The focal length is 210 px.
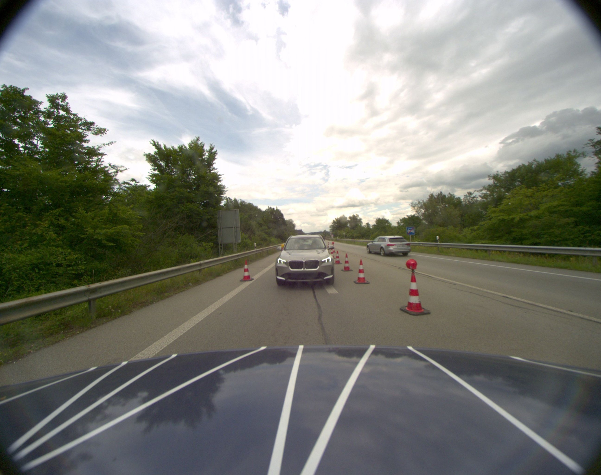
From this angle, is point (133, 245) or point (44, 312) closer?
point (44, 312)

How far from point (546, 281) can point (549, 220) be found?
8560 millimetres

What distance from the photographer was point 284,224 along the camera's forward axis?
5081 cm

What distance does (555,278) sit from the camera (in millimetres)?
7040

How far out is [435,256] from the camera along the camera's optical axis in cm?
1462

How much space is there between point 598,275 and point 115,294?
14.2 meters

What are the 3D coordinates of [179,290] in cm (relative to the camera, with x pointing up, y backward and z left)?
(-163, -675, 390)

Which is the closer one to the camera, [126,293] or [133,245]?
[126,293]

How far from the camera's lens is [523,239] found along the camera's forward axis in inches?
538

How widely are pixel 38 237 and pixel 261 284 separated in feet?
19.6

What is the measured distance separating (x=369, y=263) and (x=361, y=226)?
61.9 metres

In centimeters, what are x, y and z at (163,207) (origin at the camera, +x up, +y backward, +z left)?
(217, -1396, 917)

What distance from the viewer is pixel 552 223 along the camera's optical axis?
1186cm

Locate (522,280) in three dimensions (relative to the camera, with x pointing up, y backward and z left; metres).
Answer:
(-1.32, -6.91, -7.25)

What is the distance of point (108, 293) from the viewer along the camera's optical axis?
175 inches

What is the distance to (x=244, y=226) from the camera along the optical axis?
27.6 meters

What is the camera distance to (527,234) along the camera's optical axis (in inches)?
506

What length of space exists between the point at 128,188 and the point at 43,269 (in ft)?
18.0

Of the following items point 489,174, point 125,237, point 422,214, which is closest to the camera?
point 125,237

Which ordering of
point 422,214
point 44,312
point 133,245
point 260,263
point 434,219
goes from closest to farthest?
point 44,312
point 133,245
point 260,263
point 434,219
point 422,214

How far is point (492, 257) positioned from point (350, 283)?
32.2ft

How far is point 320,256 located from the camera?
21.9 ft

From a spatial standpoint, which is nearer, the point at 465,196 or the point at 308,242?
the point at 308,242
